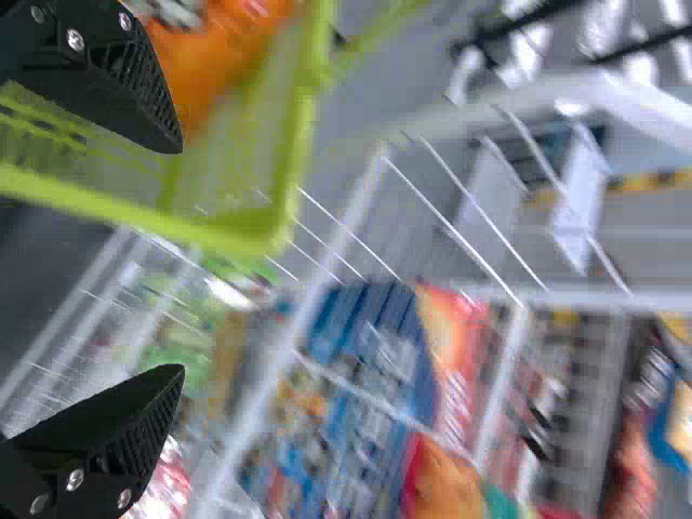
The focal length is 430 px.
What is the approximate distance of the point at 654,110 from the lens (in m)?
0.216

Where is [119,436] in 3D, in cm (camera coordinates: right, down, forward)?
(-6.8, 5.3, 12.5)

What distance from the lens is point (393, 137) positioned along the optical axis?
0.342 metres

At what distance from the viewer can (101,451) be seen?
4.56 inches

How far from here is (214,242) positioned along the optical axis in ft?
0.848

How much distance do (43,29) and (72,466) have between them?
0.103 m

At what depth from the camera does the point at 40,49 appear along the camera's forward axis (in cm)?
9.7

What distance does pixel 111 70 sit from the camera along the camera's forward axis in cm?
11.3

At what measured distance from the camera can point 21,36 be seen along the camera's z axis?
8.5 cm

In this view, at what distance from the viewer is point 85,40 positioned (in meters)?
0.105

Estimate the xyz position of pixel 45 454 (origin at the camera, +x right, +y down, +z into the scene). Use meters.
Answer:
(-0.077, 0.050, 0.107)

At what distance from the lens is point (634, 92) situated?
0.726ft

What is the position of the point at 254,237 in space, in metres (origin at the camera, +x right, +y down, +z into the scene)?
(-0.062, -0.013, 0.277)
